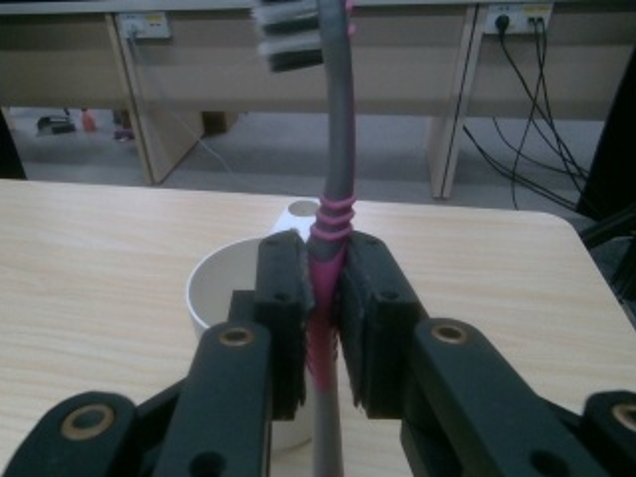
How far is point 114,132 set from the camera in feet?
7.285

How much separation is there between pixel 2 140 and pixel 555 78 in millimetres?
1738

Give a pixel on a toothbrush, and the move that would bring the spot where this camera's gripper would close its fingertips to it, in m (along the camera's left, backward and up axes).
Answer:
(334, 209), offset (-0.005, 0.022, 0.013)

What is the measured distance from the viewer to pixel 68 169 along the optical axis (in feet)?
6.296

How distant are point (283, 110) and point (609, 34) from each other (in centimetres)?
100.8

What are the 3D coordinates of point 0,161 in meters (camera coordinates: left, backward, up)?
(1.026, -1.303, 0.248)

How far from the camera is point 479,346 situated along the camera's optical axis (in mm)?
70

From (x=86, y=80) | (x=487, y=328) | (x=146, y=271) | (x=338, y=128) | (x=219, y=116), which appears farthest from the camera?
(x=219, y=116)

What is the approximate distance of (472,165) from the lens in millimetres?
1935

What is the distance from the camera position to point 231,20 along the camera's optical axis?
141.8 centimetres

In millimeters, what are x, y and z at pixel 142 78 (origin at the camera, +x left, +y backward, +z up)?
(659, -1560, 600)

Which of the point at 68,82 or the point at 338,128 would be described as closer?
the point at 338,128

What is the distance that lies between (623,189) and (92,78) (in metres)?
1.763

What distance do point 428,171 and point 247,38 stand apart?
3.037 ft

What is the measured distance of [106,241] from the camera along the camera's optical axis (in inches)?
15.74

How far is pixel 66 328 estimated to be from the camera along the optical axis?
1.014 feet

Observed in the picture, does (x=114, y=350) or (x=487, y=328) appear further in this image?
(x=487, y=328)

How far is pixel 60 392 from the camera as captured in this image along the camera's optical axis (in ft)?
0.867
